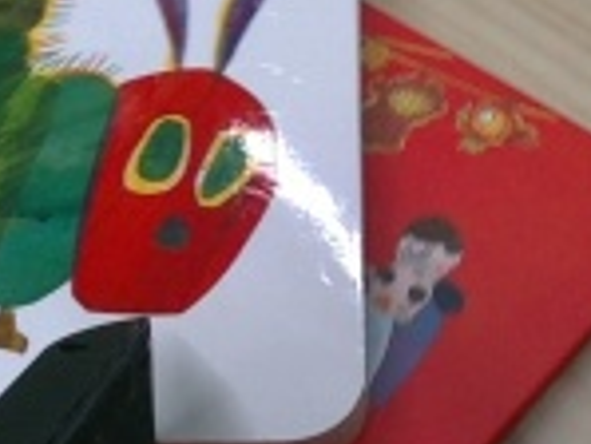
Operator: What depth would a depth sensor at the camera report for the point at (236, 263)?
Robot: 12.1 centimetres
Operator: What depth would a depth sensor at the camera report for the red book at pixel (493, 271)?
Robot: 12.4 centimetres
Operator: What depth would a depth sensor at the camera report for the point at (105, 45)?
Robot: 13.2 centimetres
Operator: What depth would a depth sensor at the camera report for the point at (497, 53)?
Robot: 16.4 centimetres
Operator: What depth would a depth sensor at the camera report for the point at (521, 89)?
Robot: 15.9 centimetres
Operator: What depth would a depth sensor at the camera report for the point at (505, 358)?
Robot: 11.5 centimetres
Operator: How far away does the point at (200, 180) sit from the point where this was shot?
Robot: 12.7 centimetres
